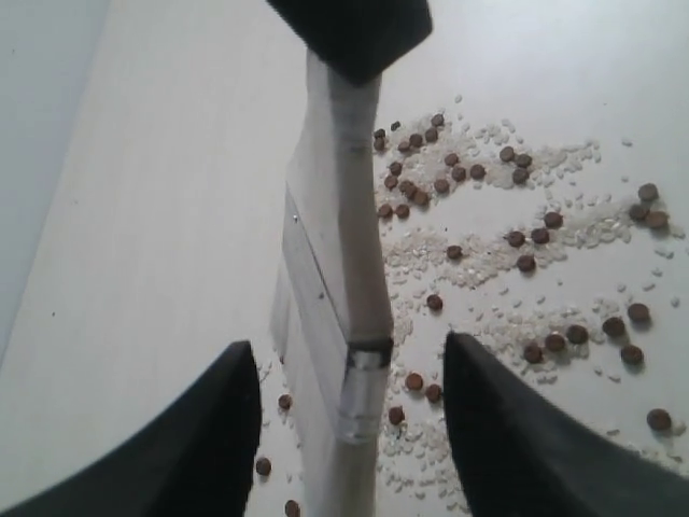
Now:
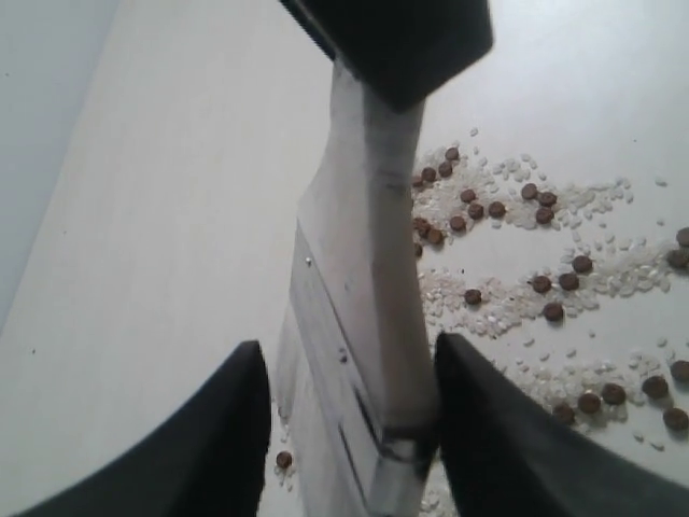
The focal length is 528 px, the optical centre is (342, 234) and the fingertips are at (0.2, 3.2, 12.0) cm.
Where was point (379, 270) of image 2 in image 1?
[343, 219]
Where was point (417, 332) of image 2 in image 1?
[372, 265]
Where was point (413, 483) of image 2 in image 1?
[376, 387]
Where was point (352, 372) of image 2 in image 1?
[326, 305]
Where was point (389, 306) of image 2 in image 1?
[355, 248]
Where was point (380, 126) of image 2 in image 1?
[342, 99]
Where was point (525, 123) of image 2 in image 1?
[506, 89]
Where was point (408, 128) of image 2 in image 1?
[366, 100]
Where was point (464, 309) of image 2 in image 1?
[446, 263]
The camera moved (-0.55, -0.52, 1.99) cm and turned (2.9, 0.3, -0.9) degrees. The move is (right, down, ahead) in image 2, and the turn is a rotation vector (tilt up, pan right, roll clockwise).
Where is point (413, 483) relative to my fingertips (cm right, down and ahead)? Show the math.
Match in image 1: (376, 387)
Lens distortion: small
Without the rotation = (376, 387) rotated by (-2.9, -0.3, 0.9) degrees = (371, 417)
Shift in y = 417 − 483 = -66 px
Pixels from centre = 417 − 234 = 183 px
Depth = (focal length × move down − pixels from centre × move ahead) / shift = (528 × (-0.52) − 183 × 1.99) / (-66) = (-274.56 − 364.17) / (-66) = -638.73 / (-66) = 9.7 cm
Right of the camera = (x − centre x) × depth / focal length = (413 − 342) × 9.7 / 528 = 1.3 cm
Down from the camera = (y − centre y) × depth / focal length = (483 − 234) × 9.7 / 528 = 4.6 cm
Offset = (right, down, depth) − fingertips = (1.3, 4.6, 9.7) − (0.2, 3.2, 12.0) = (1.1, 1.4, -2.3) cm
Would the fingertips close on that exact spot? maybe
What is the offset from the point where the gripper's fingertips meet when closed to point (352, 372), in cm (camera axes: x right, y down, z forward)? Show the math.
Match in image 1: (326, 305)
Lens distortion: small
Without the rotation = (326, 305) rotated by (-2.9, -0.3, 0.9) degrees = (322, 332)
Shift in y = 332 − 372 = -40 px
Pixels from centre = 332 − 234 = 98 px
Depth = (focal length × move down − pixels from centre × move ahead) / shift = (528 × (-0.52) − 98 × 1.99) / (-40) = (-274.56 − 195.02) / (-40) = -469.58 / (-40) = 11.7 cm
Right of the camera = (x − centre x) × depth / focal length = (352 − 342) × 11.7 / 528 = 0.2 cm
Down from the camera = (y − centre y) × depth / focal length = (372 − 234) × 11.7 / 528 = 3.1 cm
Offset = (right, down, depth) − fingertips = (0.2, 3.1, 11.7) − (0.2, 3.2, 12.0) = (0.0, -0.1, -0.3) cm
Would the fingertips close on that exact spot? yes
